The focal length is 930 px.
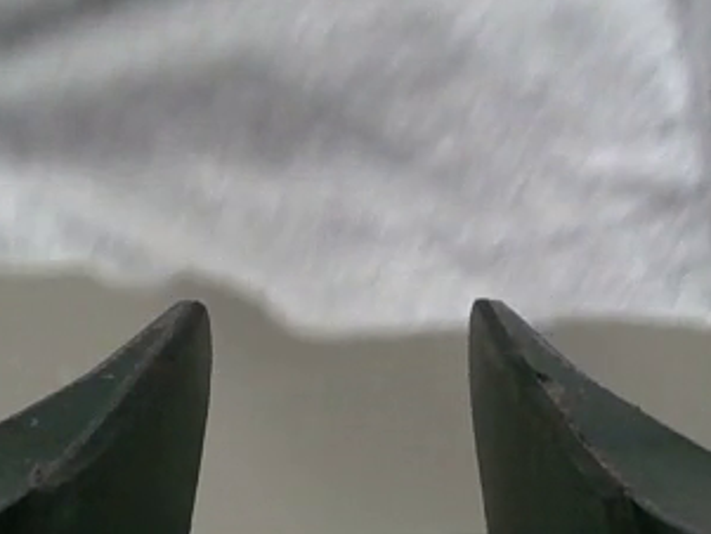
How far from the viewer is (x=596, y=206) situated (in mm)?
264

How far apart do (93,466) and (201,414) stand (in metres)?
0.058

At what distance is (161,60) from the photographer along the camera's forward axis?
24.2 centimetres

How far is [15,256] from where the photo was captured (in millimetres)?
303

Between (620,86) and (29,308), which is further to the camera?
(29,308)

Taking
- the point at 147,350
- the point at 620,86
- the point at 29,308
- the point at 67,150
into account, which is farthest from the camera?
the point at 29,308

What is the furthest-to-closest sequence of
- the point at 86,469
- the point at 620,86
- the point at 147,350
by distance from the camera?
the point at 620,86 > the point at 147,350 > the point at 86,469

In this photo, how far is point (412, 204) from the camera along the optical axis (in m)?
0.271

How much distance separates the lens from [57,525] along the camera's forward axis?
0.073 metres

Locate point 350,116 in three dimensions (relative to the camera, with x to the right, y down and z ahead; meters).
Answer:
(-0.001, -0.042, 0.253)

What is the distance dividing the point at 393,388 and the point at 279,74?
129 millimetres

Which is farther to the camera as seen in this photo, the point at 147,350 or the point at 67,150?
the point at 67,150

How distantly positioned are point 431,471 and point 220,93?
0.578 ft

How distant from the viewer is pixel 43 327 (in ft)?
1.071

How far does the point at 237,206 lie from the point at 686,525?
0.223 m

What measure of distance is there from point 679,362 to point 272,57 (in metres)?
0.166

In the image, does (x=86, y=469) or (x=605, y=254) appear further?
(x=605, y=254)

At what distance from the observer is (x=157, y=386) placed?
4.23 inches

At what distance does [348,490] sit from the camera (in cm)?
37.1

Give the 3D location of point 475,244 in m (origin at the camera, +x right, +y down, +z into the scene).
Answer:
(0.036, -0.007, 0.279)

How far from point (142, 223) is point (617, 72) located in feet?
0.487

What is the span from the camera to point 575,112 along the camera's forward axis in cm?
24.3

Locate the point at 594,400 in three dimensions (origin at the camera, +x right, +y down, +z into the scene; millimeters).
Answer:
(26, 14, 103)
